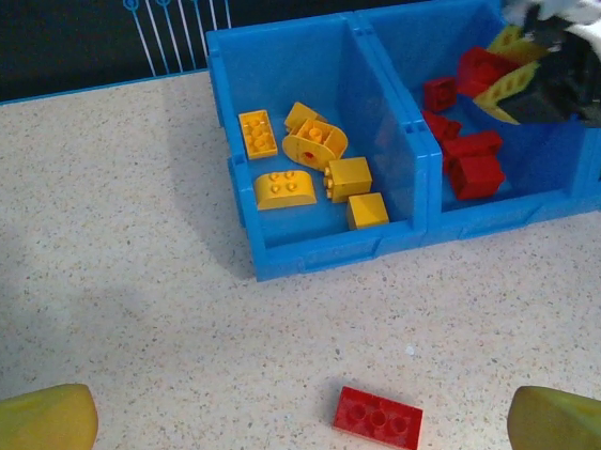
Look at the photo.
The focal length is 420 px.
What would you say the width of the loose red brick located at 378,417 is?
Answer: The loose red brick located at 378,417: about 3.2 cm.
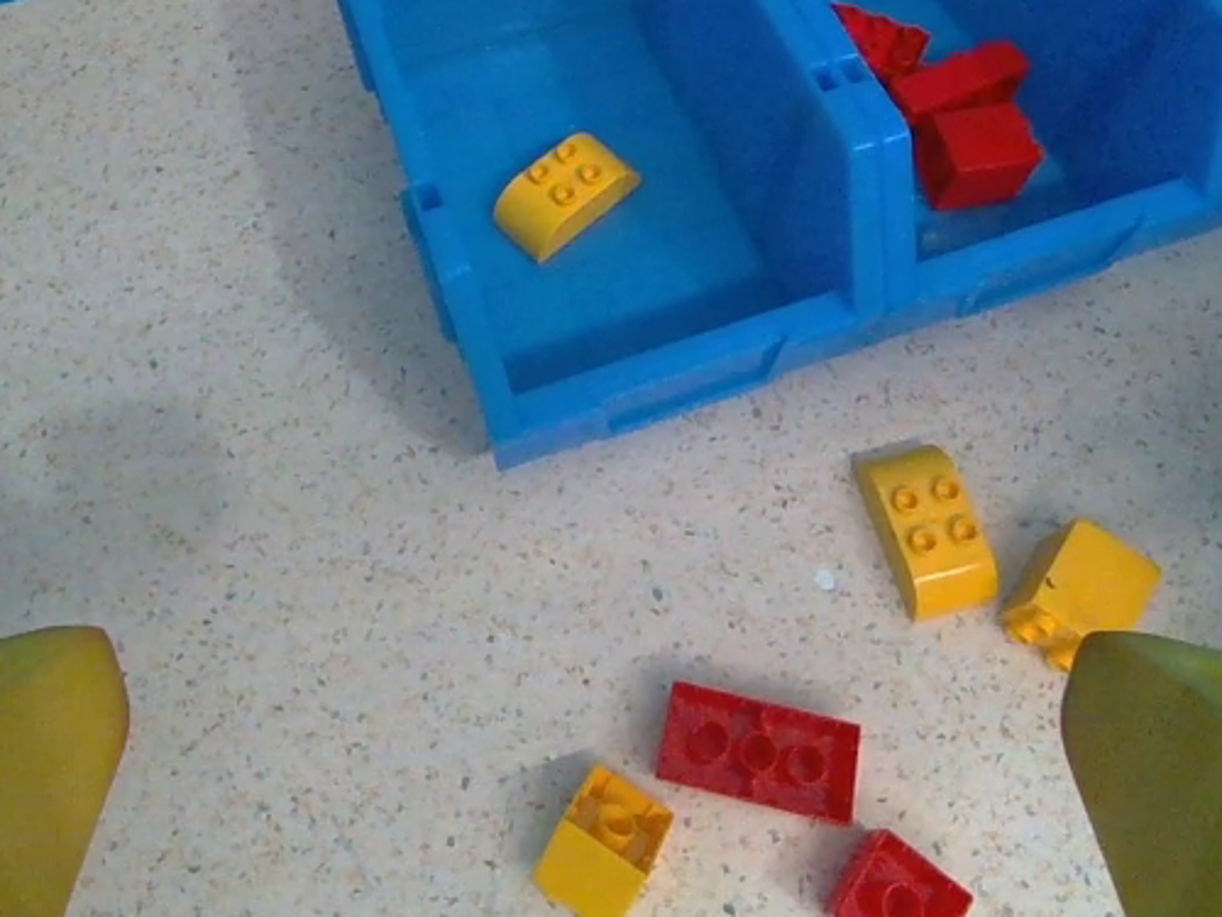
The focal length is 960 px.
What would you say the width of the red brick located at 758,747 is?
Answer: The red brick located at 758,747: about 3.1 cm.
